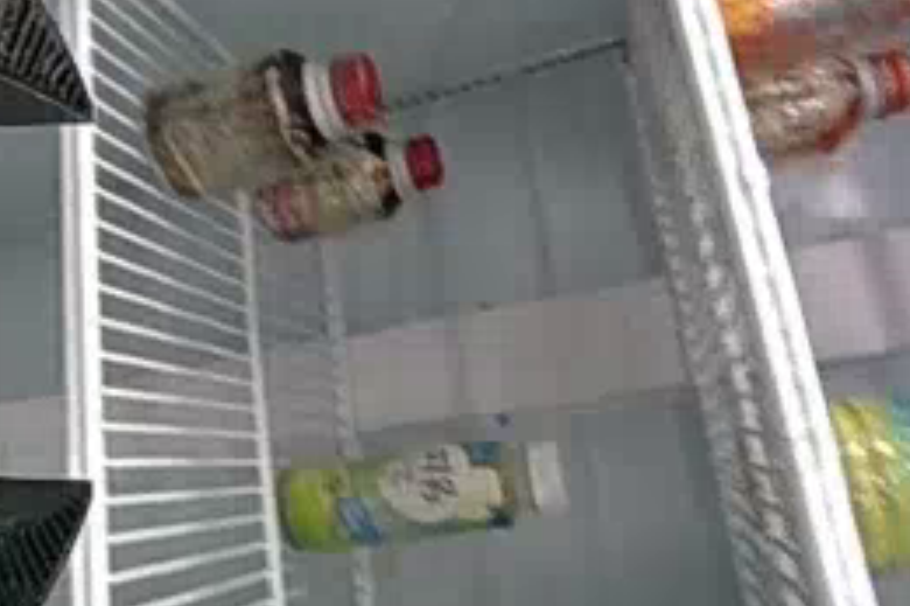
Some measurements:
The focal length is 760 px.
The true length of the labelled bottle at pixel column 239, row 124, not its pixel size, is 0.127 m.
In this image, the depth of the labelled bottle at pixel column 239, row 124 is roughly 0.403 m.
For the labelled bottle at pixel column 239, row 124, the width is 0.061 m.
